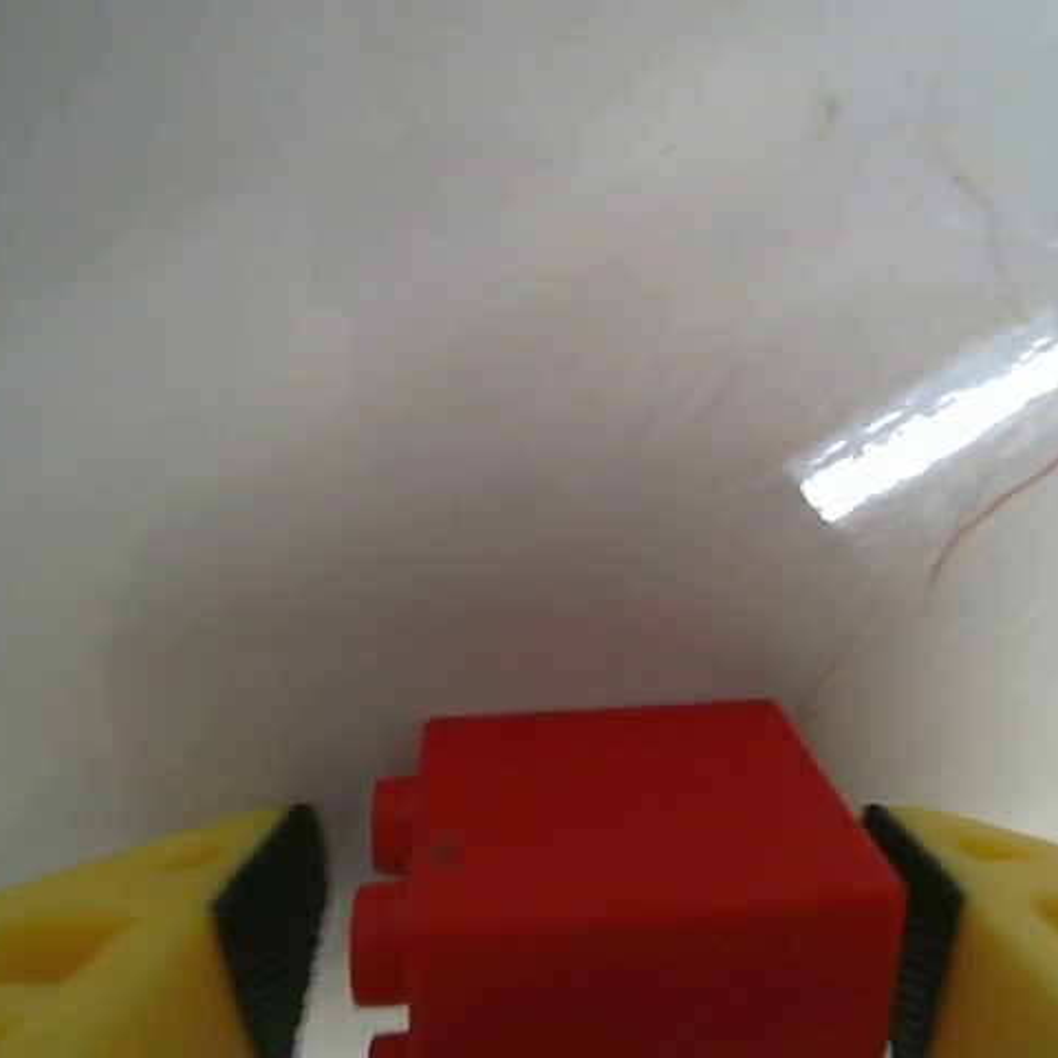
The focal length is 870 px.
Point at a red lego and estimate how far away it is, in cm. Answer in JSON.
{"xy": [638, 882], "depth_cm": 6.7}
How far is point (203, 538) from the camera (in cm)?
8.3
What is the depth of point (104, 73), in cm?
7.1
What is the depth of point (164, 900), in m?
0.070
